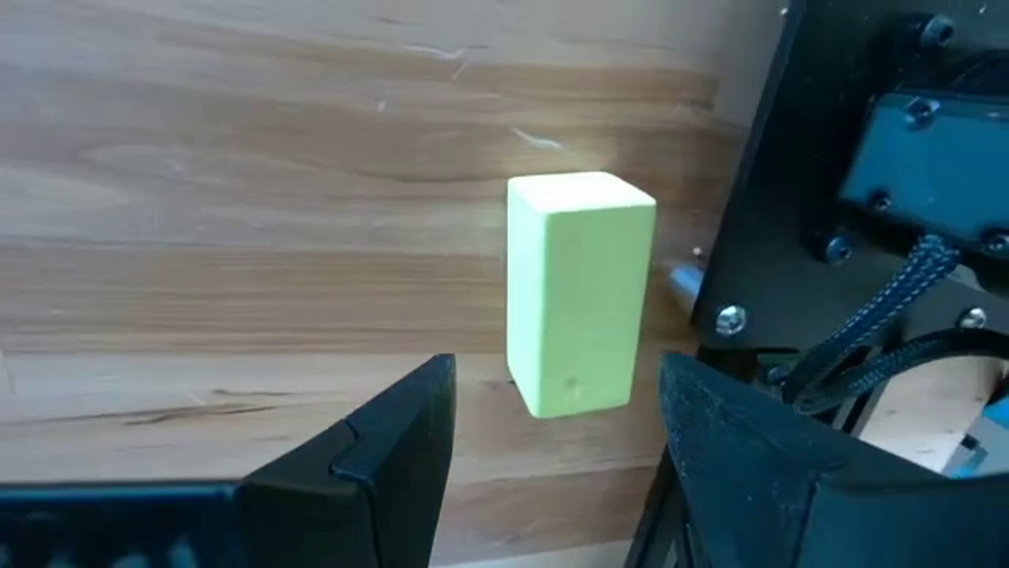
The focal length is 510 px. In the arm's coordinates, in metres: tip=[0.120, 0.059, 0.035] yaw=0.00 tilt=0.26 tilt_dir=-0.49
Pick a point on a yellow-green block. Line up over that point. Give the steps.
Yellow-green block: pixel (579, 213)
Going straight down, the gripper lands at: (532, 313)
Error right in the image: about 0.011 m
Error up in the image: about 0.026 m
Image right, in the arm's axes = (cos(yaw), sin(yaw)) = (cos(0.00), sin(0.00)) = (1.000, 0.000)
Image up, in the arm's axes = (-sin(yaw), cos(yaw)) = (0.000, 1.000)
Move = error right * image right + error up * image up = 0.011 * (1.000, 0.000) + 0.026 * (0.000, 1.000) = (0.011, 0.026) m
New position = tip + move = (0.120, 0.059) + (0.011, 0.026) = (0.131, 0.085) m
Length of the move = sqrt(0.011^2 + 0.026^2) = 0.028 m
Lined up already (within 0.02 m)? 0.028 >= 0.02, so no
